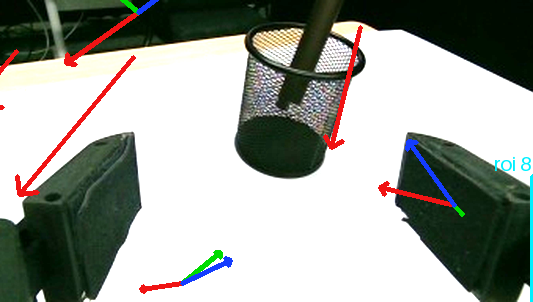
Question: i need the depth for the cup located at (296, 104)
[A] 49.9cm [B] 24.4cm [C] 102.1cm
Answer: B

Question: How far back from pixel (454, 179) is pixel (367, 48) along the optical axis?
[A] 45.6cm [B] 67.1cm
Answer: A

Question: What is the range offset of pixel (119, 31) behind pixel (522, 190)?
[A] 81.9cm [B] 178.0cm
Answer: B

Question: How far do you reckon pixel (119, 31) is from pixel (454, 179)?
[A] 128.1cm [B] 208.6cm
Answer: B

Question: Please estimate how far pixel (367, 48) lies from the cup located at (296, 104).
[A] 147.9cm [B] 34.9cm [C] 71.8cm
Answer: B

